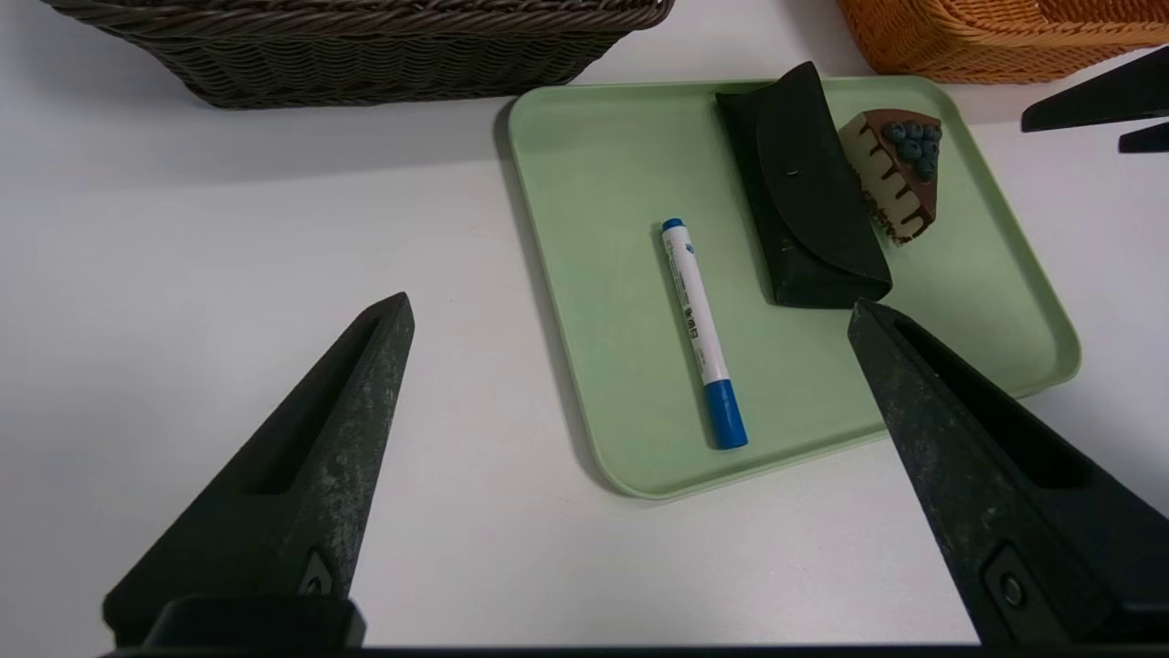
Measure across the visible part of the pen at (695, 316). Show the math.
Real span ≈ 14.4 cm
Opposite edges: (668, 219), (733, 448)
Span in the image = √((733 − 668)² + (448 − 219)²) = 238 px
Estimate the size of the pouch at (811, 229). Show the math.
Real span ≈ 16.4 cm
Opposite edges: (763, 85), (838, 308)
Span in the image = √((838 − 763)² + (308 − 85)²) = 235 px
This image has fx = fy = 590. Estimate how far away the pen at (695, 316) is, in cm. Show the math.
Depth = focal length × real span ÷ span in the image = 590 × 14.4 ÷ 238 = 35.7 cm
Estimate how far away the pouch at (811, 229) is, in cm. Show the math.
Depth = focal length × real span ÷ span in the image = 590 × 16.4 ÷ 235 = 41.2 cm
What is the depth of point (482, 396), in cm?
31.8
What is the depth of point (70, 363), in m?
0.28
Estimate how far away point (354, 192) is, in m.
0.34
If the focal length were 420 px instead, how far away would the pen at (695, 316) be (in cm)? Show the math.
Depth = focal length × real span ÷ span in the image = 420 × 14.4 ÷ 238 = 25.4 cm
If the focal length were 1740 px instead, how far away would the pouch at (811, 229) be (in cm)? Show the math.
Depth = focal length × real span ÷ span in the image = 1740 × 16.4 ÷ 235 = 121.4 cm
